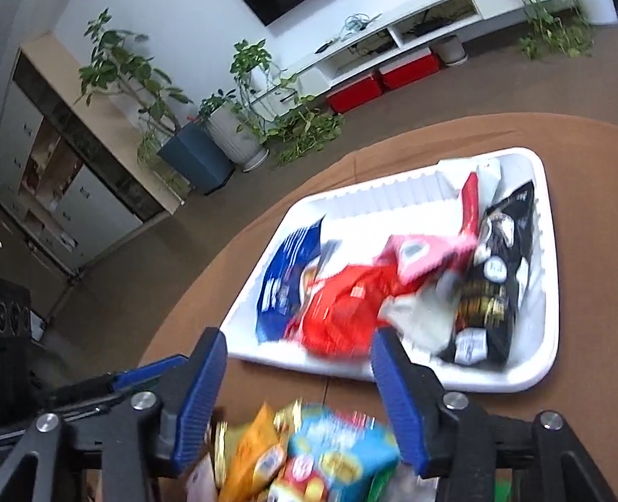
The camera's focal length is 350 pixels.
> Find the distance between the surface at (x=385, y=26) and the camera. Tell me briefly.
Roughly 147cm.
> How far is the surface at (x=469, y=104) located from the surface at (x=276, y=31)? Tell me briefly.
Around 125cm.
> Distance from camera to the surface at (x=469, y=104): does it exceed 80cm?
yes
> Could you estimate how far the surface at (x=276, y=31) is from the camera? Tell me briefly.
180cm, roughly.
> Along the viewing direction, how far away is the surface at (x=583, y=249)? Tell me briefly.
Looks like 17cm.
